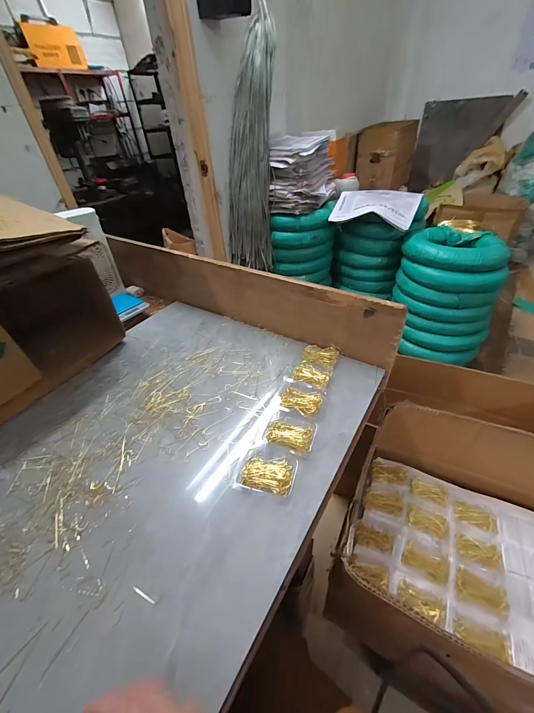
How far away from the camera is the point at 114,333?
27.22 inches

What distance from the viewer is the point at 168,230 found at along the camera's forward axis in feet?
6.532

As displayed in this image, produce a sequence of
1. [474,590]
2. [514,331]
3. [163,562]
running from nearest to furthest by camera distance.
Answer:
[163,562], [474,590], [514,331]

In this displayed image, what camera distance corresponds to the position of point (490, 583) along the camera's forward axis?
50.3cm

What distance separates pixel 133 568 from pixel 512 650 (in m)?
0.565

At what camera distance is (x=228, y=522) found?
392 millimetres

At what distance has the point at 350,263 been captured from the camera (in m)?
1.749

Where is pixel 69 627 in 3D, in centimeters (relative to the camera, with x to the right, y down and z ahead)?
(-21.3, 29.2, 31.9)

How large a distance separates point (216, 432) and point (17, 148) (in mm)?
946

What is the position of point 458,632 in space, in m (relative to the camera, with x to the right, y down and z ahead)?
(0.295, 0.424, 0.456)

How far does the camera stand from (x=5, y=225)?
499 millimetres

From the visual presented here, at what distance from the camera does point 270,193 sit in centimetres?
146.9

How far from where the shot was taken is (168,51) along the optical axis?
1.186 metres

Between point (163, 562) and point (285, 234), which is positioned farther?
point (285, 234)

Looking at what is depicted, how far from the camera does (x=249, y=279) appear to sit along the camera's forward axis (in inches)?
26.68

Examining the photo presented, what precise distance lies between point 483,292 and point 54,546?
5.293 feet

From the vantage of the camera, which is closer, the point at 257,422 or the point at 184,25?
the point at 257,422

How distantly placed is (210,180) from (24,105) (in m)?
0.750

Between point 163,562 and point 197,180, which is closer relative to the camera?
point 163,562

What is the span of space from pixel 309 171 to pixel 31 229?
4.444 ft

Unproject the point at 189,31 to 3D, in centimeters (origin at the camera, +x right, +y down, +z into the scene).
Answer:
(-29.0, -121.0, 110.5)

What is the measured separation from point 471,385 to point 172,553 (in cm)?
105.9

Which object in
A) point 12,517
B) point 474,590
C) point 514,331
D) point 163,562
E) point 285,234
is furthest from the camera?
point 514,331
